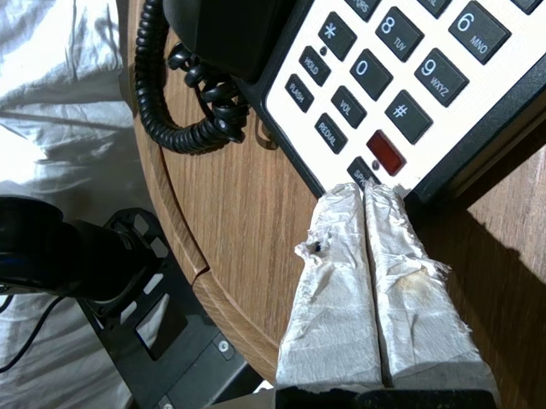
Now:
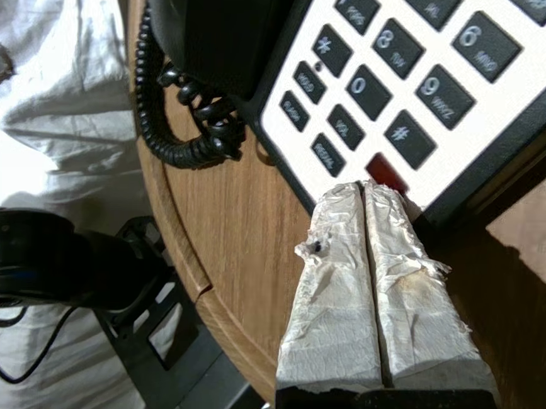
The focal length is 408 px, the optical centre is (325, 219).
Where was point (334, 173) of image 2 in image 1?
[336, 150]
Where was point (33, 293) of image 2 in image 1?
[21, 280]
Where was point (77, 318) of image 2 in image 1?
[60, 311]
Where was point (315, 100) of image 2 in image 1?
[320, 82]
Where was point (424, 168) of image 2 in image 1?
[421, 142]
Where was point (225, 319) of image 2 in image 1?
[222, 300]
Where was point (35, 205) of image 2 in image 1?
[22, 194]
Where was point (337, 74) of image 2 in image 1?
[341, 58]
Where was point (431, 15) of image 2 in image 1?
[430, 3]
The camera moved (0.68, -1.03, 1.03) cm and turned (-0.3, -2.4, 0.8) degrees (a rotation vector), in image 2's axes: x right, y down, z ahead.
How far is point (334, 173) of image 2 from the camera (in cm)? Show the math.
Same point in image 1: (336, 150)
Lens distortion: small
Without the rotation = (336, 150) rotated by (0.3, 2.4, -0.8) degrees = (352, 147)
Parallax in y = 147 - 173 = -26 px
Pixels from centre = 147 - 219 = -72 px
Depth = (focal length · move down - pixels from centre · move ahead) / parallax = (408 · (-1.03) - (-72) · 1.03) / (-26) = (-420.24 - (-74.16)) / (-26) = -346.08 / (-26) = 13.3 cm
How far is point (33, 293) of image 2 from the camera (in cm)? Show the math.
Same point in image 1: (21, 280)
Lens distortion: small
Without the rotation = (21, 280) rotated by (0.3, 2.4, -0.8) degrees = (48, 280)
Parallax in x = 48 - 33 = 15 px
Pixels from centre = 48 - 325 = -277 px
Depth = (focal length · move right - pixels from centre · move ahead) / parallax = (408 · 0.68 - (-277) · 1.03) / 15 = (277.44 - (-285.31)) / 15 = 562.75 / 15 = 37.5 cm
